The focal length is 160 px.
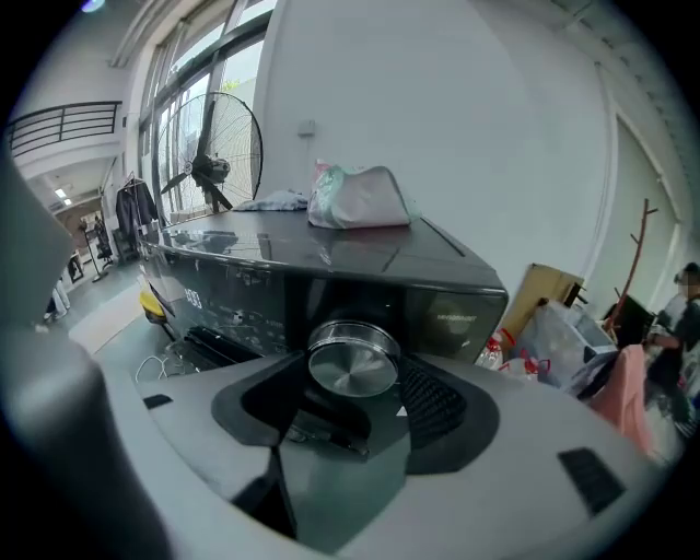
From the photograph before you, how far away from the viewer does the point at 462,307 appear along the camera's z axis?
0.079 m

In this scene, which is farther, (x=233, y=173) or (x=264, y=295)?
(x=233, y=173)

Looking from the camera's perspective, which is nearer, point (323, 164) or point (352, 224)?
point (352, 224)

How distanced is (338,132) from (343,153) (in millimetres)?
130

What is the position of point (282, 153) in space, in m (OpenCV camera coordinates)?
(-0.438, -0.787, 0.874)

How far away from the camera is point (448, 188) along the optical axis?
0.787m

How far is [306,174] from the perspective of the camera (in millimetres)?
917

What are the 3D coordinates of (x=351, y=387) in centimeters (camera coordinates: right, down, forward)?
(0.0, 6.7, 8.8)

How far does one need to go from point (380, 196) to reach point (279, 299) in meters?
0.190

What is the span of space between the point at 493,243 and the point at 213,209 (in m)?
1.816

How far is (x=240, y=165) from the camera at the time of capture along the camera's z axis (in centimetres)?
89.1

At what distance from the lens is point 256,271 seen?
0.296 feet

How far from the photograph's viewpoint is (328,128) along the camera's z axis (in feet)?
2.496

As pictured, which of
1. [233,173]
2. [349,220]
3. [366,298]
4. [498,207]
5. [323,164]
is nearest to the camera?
[366,298]

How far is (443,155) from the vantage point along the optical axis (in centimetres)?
71.0

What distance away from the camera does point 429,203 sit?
85.4 centimetres

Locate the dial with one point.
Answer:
(352,362)

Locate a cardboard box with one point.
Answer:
[547,288]

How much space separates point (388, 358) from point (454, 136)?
1.110m
